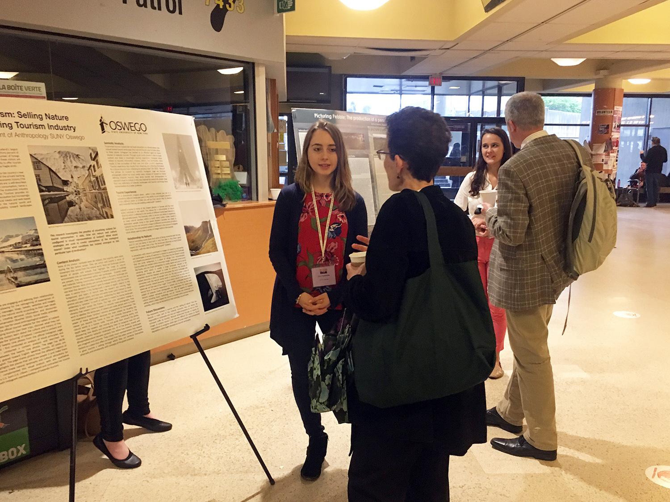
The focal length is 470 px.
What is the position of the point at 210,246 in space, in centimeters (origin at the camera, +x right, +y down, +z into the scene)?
(-51, -2, 193)

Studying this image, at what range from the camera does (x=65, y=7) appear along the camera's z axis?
9.03 feet

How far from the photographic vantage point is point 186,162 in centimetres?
188

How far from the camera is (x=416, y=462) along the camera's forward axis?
1.51 meters

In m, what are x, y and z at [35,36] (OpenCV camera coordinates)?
(-1.79, -1.28, 2.79)

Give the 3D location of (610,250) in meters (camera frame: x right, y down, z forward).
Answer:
(1.19, 0.00, 2.03)

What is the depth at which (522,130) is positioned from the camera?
2.12 meters

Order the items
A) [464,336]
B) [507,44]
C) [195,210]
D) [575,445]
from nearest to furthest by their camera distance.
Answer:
[464,336]
[195,210]
[575,445]
[507,44]

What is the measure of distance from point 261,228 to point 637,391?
2859 millimetres

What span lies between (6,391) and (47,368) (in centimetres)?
11

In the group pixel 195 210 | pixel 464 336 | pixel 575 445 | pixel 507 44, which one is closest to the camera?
pixel 464 336

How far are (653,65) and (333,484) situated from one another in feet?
30.6

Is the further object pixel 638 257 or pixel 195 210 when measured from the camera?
pixel 638 257

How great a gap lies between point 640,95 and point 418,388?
14.8 m

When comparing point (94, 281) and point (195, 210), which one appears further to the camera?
point (195, 210)

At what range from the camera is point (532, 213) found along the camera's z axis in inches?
80.0

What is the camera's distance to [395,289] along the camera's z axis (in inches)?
49.7

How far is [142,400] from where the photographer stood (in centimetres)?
254

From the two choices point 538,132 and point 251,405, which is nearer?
point 538,132

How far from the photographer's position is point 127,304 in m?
1.57

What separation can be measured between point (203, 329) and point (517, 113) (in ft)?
5.41

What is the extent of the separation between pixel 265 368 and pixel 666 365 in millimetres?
2819

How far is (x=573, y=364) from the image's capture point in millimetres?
3322
